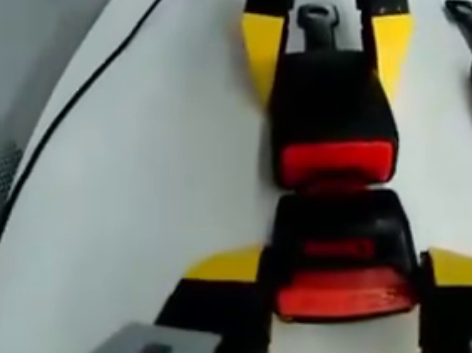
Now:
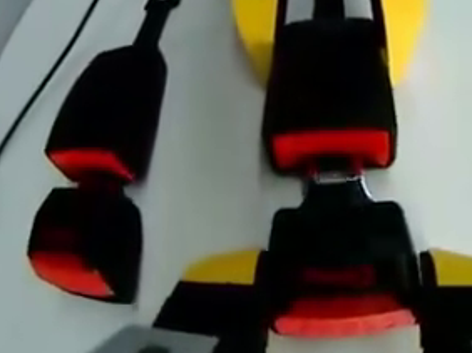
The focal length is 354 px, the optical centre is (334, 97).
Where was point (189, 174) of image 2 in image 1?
[426, 180]
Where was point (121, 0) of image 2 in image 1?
hidden
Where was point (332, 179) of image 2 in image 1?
moved
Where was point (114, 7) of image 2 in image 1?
hidden
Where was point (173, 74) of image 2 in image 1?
hidden
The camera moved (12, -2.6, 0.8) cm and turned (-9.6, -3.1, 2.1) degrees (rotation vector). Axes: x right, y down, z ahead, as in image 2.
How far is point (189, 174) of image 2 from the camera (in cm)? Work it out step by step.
Match in image 1: (426, 180)
Lens distortion: too large to triangulate
Depth: about 15.2 cm
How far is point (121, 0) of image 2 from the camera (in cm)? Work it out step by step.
Match in image 1: hidden, so can't triangulate
Depth: about 23.8 cm
